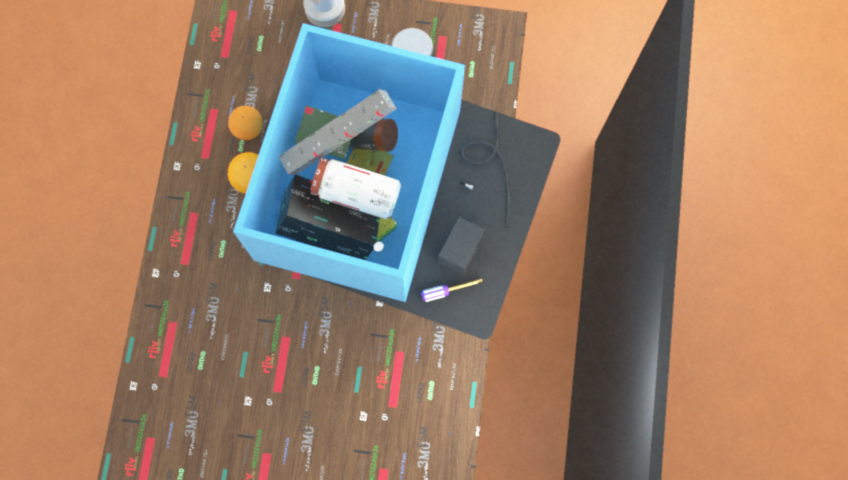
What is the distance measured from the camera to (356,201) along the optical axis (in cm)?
174.3

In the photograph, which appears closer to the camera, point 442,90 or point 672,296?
point 672,296

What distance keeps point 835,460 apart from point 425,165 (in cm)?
138.1

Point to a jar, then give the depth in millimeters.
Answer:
(355, 188), 1735 millimeters

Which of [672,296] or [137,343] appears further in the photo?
[137,343]

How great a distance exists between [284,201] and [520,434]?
1.053 meters

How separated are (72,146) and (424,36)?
128.1cm

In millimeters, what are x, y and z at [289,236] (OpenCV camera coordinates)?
(-240, -6, 1778)

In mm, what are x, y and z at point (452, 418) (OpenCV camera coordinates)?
(52, 328, 1830)

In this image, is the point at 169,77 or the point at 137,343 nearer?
the point at 137,343

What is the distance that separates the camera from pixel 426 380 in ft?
6.058

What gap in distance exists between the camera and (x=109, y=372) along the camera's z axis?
8.410 ft

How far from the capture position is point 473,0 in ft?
9.258

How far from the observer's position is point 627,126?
2.211 metres

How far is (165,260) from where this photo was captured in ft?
6.231

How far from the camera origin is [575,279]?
2.628 meters

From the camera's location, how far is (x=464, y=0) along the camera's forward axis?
282.2 centimetres

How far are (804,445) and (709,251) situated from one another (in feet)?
1.794
